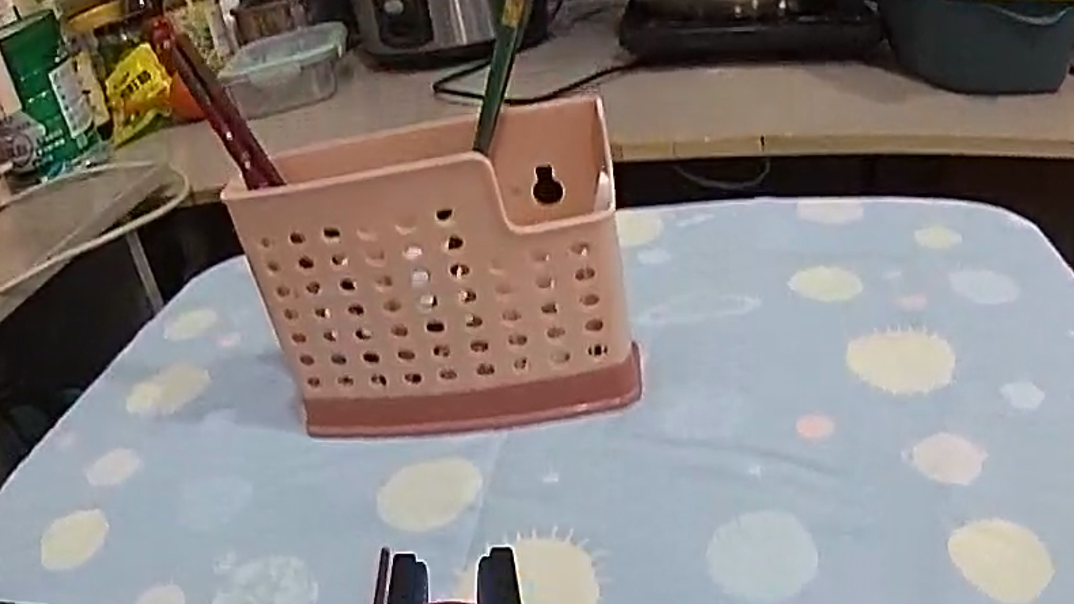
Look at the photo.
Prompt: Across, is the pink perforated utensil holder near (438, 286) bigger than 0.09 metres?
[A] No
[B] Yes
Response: [B]

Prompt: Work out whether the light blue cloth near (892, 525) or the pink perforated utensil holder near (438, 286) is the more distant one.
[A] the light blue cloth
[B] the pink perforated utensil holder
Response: [B]

